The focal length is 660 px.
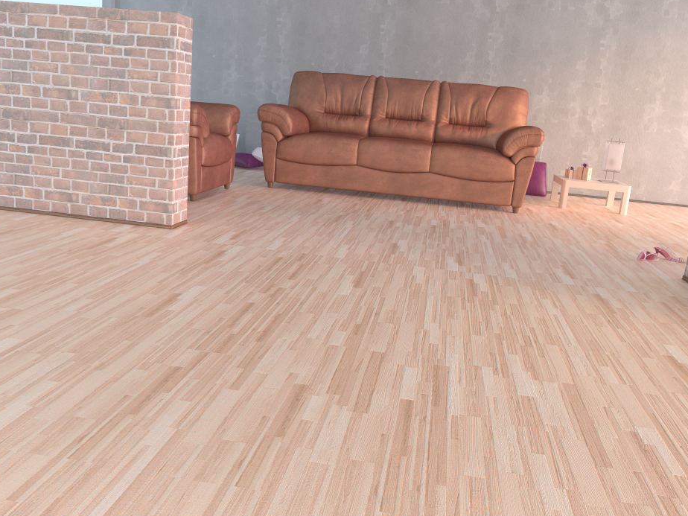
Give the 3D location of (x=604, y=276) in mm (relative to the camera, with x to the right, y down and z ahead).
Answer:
(1243, 89, 3149)

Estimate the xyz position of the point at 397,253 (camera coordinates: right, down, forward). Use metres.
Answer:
(0.27, -0.02, 3.27)

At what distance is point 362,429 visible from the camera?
1.47m

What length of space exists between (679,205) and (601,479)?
19.2ft

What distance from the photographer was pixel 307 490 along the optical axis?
1.22 meters

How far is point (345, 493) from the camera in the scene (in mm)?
1221

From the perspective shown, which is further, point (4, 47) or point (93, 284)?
point (4, 47)

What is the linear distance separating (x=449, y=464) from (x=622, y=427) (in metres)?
0.51

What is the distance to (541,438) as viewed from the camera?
1.50 metres

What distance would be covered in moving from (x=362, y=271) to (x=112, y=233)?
1.25m

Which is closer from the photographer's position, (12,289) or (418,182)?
(12,289)

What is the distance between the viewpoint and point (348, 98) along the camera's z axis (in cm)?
569

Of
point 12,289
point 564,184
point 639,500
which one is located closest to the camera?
point 639,500

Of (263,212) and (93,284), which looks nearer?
(93,284)

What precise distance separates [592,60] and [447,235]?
3467mm

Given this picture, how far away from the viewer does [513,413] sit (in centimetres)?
161

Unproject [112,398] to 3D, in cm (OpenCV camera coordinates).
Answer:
(-53, 32, 151)

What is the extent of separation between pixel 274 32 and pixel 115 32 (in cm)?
368

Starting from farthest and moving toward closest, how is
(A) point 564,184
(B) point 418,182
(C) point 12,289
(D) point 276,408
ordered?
(A) point 564,184 > (B) point 418,182 > (C) point 12,289 > (D) point 276,408

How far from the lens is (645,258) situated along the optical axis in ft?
11.9

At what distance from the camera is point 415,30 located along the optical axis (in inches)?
255

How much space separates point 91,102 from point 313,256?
1.39 m

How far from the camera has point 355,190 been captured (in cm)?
551
